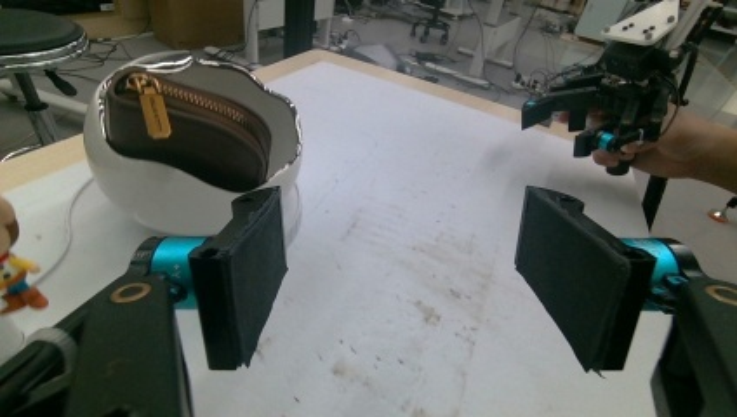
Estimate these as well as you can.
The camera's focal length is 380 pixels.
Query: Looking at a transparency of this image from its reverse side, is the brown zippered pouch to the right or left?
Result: right
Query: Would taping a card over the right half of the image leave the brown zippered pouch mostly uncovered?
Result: yes
